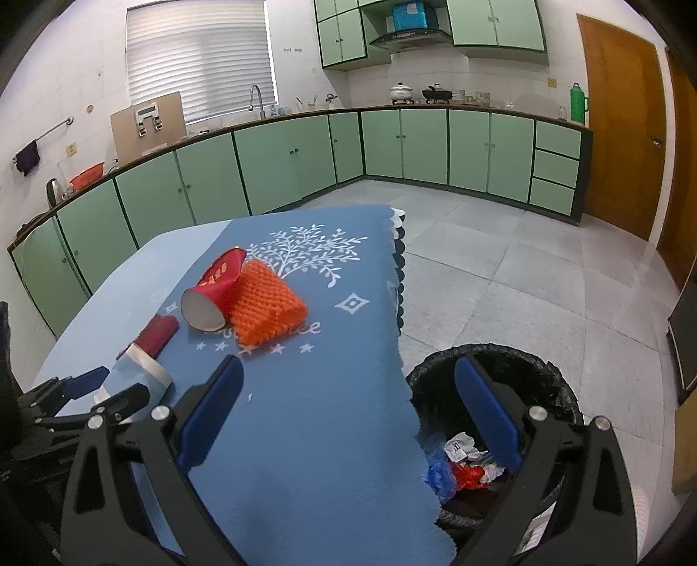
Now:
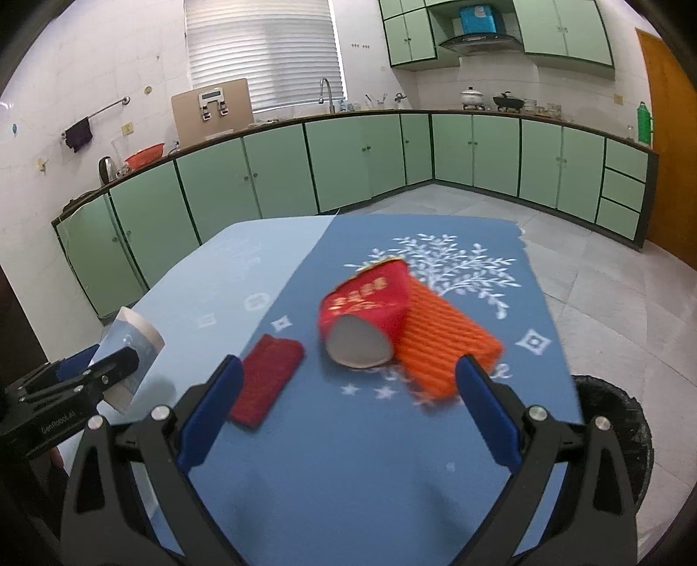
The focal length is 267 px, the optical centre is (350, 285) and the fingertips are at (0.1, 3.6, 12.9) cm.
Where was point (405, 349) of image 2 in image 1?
[233, 313]
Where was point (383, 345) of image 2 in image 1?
[216, 311]
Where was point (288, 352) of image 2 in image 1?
[166, 324]
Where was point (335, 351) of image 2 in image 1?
[190, 319]
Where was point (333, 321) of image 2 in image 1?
[183, 297]
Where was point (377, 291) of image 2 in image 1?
[222, 274]
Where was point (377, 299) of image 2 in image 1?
[220, 279]
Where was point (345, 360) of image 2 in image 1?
[200, 326]
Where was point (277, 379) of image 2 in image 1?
[157, 343]
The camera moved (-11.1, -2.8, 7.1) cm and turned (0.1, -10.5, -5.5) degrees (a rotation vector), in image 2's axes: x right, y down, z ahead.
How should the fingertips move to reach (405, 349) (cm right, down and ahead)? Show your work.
Match in image 1: (233, 313)
Lens distortion: too large to triangulate
Depth by eye ≈ 19.0 cm
Right of the camera ≈ 4.1 cm
Down from the camera ≈ 4.8 cm
From the fingertips = (right, down, depth) - fingertips = (4.1, 4.8, 19.0) - (0.1, 3.6, 12.9) = (4.0, 1.2, 6.1) cm
Would the fingertips close on that exact spot? no
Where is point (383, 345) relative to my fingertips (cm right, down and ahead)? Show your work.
Match in image 1: (216, 311)
Lens distortion: too large to triangulate
Depth by eye ≈ 18.5 cm
Right of the camera = (x - centre x) · depth / focal length = (383 - 350) · 18.5 / 267 = 2.3 cm
Down from the camera = (y - centre y) · depth / focal length = (345 - 285) · 18.5 / 267 = 4.2 cm
From the fingertips = (right, down, depth) - fingertips = (2.3, 4.2, 18.5) - (0.1, 3.6, 12.9) = (2.2, 0.6, 5.6) cm
Would the fingertips close on that exact spot? no
